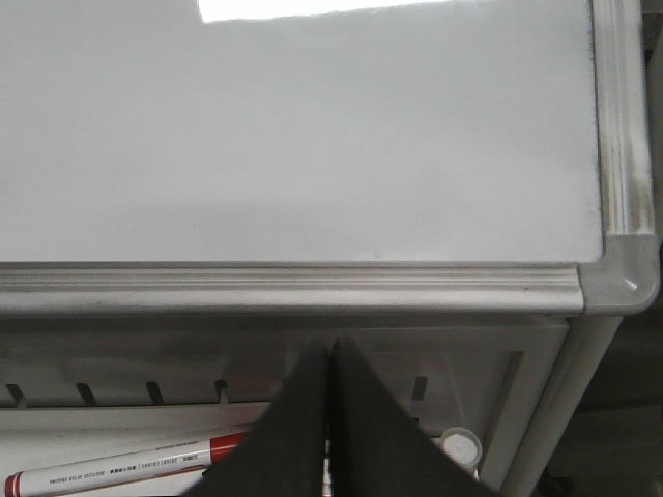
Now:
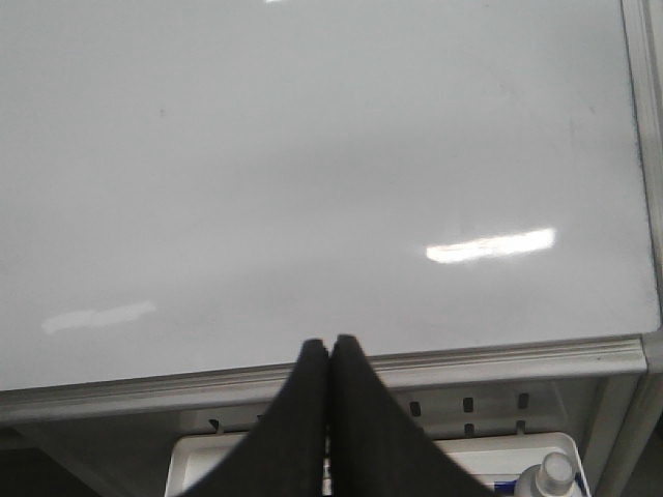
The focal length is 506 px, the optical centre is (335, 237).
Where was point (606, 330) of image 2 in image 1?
[538, 255]
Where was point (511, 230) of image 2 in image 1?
[436, 117]
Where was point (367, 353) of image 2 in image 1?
[228, 257]
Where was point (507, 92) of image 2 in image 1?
out of view
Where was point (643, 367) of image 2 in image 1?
[579, 303]
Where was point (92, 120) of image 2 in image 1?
out of view
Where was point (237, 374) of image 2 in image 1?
[30, 271]
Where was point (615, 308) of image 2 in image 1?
[551, 227]
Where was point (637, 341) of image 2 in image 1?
[574, 271]
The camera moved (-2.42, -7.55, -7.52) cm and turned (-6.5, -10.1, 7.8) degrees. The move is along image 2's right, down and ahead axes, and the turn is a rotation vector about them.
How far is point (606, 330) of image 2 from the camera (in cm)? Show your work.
Match in image 1: (538, 255)
Lens distortion: small
With the camera's turn undone = (538, 255) rotated by (6.5, 10.1, -7.8) degrees = (649, 159)
Shift in y = 159 − 330 = -171 px
Pixels from centre = 159 − 237 = -78 px
Depth = (focal length × move down − pixels from centre × move ahead) / shift = (506 × (-7.55) − (-78) × (-7.52)) / (-171) = (-3820.3 − 586.56) / (-171) = -4406.86 / (-171) = 25.8 cm
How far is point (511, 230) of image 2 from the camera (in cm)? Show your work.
Match in image 1: (436, 117)
Lens distortion: small
With the camera's turn undone = (436, 117) rotated by (6.5, 10.1, -7.8) degrees = (515, 26)
Shift in y = 26 − 230 = -204 px
Pixels from centre = 26 − 237 = -211 px
Depth = (focal length × move down − pixels from centre × move ahead) / shift = (506 × (-7.55) − (-211) × (-7.52)) / (-204) = (-3820.3 − 1586.72) / (-204) = -5407.02 / (-204) = 26.5 cm
